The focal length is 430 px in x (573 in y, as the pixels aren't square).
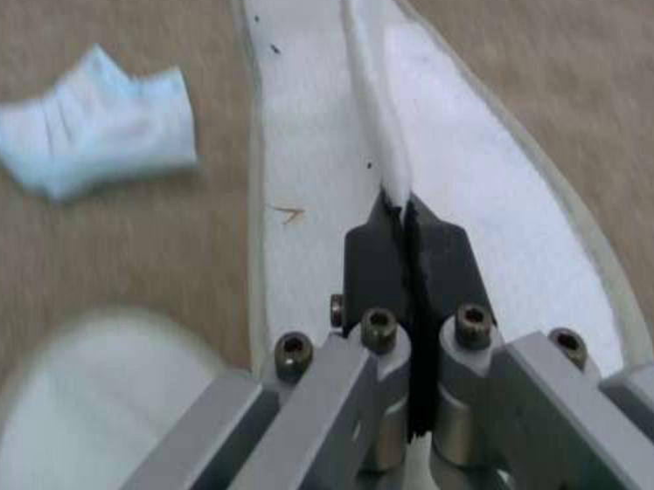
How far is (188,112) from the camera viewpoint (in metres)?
0.335

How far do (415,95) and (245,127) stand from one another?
0.630 feet

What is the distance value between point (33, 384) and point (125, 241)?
0.302 feet

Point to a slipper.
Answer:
(428,191)

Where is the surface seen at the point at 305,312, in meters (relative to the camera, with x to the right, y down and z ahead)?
(-0.008, 0.018, 0.155)

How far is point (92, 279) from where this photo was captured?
281mm

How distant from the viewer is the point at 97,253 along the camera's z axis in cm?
28.8

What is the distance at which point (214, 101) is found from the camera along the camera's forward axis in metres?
0.360

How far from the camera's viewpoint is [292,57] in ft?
0.679

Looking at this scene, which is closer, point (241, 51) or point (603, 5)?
point (241, 51)

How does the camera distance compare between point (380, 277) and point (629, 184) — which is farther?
point (629, 184)

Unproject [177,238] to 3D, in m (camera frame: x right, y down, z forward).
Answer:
(-0.102, -0.004, 0.302)

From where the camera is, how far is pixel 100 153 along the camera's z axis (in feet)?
0.991

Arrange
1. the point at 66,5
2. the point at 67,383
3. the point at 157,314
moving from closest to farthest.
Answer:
the point at 67,383 < the point at 157,314 < the point at 66,5

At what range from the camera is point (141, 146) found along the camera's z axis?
310 millimetres

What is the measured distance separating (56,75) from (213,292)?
7.51 inches

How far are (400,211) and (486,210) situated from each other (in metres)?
0.063

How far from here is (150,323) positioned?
0.273 meters
